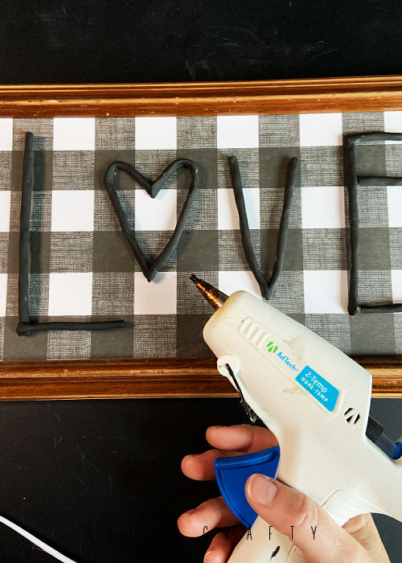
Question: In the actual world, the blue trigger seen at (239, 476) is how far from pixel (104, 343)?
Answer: about 126 mm

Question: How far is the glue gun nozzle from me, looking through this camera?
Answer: about 314 mm

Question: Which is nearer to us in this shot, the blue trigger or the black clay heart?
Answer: the blue trigger

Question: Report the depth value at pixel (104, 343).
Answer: about 370 mm

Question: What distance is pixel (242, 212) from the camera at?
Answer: about 370 mm

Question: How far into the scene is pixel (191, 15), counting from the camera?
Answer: about 394 mm

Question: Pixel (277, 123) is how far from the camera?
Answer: about 379 mm

